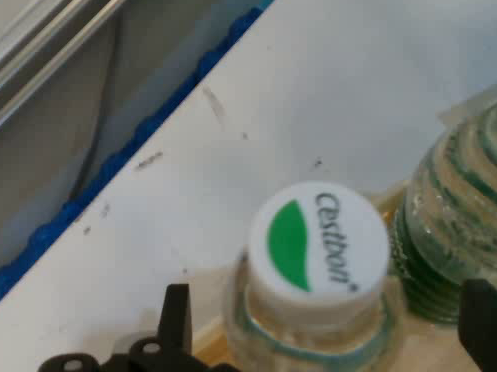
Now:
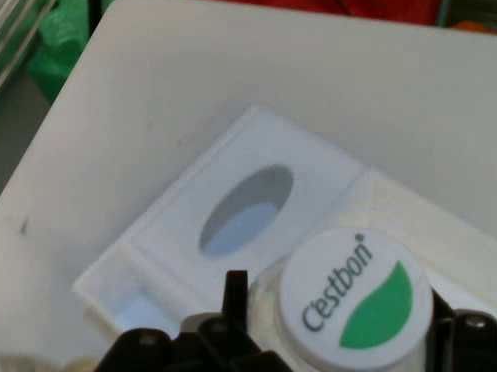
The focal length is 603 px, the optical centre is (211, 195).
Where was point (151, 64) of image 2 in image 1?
out of view
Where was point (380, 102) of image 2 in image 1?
out of view
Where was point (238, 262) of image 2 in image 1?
out of view
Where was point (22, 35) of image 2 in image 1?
out of view
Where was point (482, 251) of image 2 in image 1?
out of view
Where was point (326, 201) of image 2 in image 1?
out of view
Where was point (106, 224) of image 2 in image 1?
[490, 1]
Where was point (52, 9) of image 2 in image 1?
out of view
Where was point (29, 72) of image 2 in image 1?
out of view
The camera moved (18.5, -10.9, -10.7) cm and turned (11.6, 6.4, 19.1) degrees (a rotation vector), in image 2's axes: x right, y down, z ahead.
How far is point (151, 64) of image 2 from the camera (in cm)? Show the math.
In image 1: out of view, so can't triangulate
Depth by eye: about 61.7 cm
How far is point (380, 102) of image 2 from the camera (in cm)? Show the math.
In image 1: out of view, so can't triangulate
Depth by eye: about 54.1 cm
